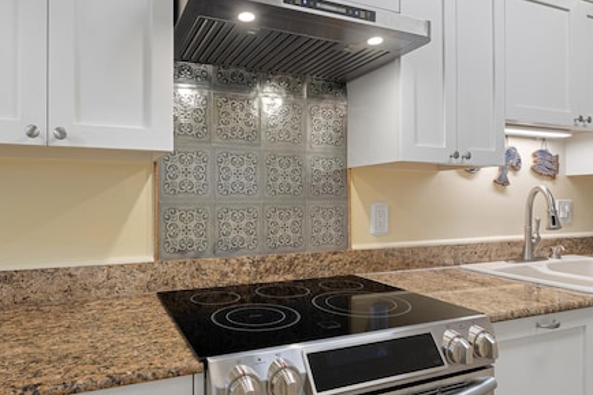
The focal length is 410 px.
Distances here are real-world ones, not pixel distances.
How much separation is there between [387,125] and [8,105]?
1.22m

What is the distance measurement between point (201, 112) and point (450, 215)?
1.28 metres

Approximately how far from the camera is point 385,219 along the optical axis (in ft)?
6.09

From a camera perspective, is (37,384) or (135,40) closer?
(37,384)

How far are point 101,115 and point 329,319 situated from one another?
832 mm

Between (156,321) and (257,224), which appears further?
(257,224)

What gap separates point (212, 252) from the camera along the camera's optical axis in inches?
59.2

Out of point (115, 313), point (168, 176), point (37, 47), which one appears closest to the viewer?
point (37, 47)

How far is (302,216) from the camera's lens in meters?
1.68

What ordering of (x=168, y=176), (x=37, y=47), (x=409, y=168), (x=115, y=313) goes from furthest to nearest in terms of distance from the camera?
(x=409, y=168) → (x=168, y=176) → (x=115, y=313) → (x=37, y=47)

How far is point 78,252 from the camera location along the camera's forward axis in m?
1.30

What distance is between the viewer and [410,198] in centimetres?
193

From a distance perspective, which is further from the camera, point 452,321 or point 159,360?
point 452,321

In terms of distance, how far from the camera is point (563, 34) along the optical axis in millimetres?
1915

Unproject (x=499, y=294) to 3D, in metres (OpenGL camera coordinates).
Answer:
(0.69, -0.33, -1.49)

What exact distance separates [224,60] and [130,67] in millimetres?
450

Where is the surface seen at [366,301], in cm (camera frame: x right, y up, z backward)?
(22, -33, -135)

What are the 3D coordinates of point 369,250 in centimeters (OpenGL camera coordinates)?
(31, -23, -180)

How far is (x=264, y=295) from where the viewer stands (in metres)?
1.40

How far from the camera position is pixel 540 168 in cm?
229

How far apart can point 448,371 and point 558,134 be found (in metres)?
1.61

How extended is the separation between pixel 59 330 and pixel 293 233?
0.90 m

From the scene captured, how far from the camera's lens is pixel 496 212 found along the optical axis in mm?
2184
